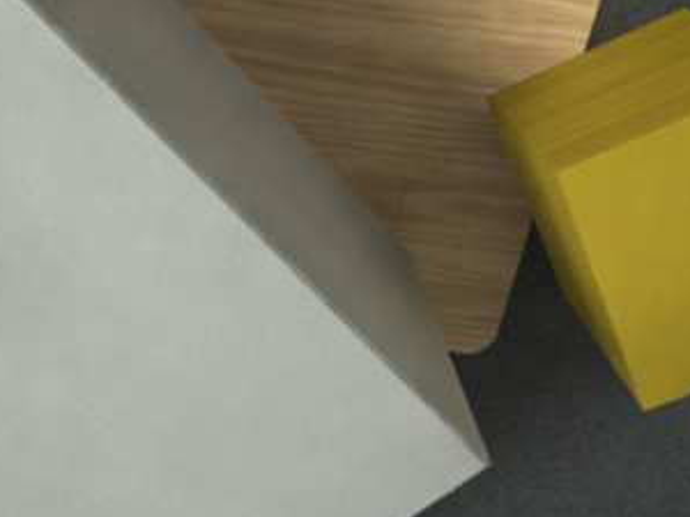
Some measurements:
Give the depth of the spot at 654,428 relative to the camera.
[a] 17.8 cm
[b] 29.1 cm
b
Give the depth of the spot at 178,99 relative to the camera.
[a] 30.9 cm
[b] 7.7 cm
[c] 15.4 cm
c
Give the depth of the spot at 509,35 relative to the camera.
[a] 7.2 cm
[b] 40.4 cm
[c] 22.7 cm
[d] 12.8 cm
c
Give the depth of the spot at 182,403 relative to the camera.
[a] 9.6 cm
[b] 15.6 cm
b
Give the depth of the spot at 70,265 relative to the camera.
[a] 9.1 cm
[b] 34.8 cm
[c] 22.2 cm
[d] 14.2 cm
d
